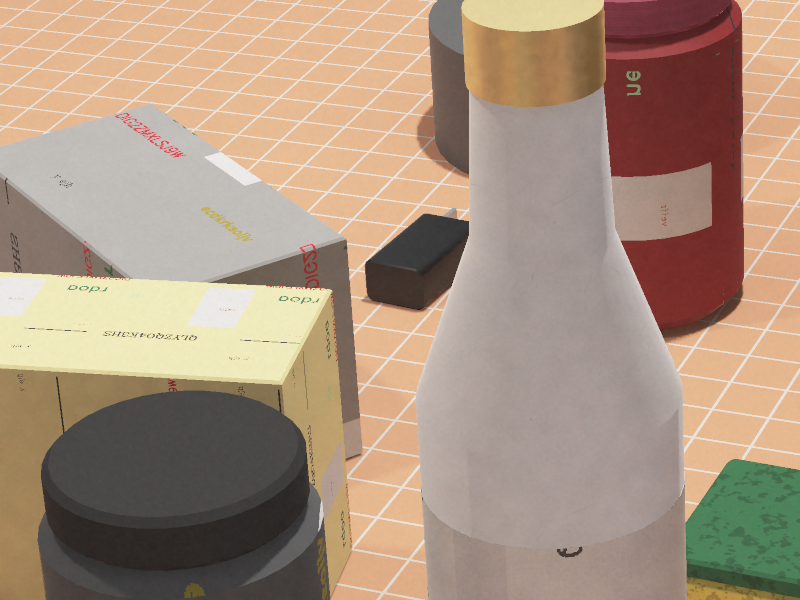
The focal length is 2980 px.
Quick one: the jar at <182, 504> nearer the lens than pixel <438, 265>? Yes
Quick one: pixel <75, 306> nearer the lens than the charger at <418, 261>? Yes
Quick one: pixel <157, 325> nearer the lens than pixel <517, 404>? No
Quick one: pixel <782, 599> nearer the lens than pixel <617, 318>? No
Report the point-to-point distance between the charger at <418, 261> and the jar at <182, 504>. 0.311 m
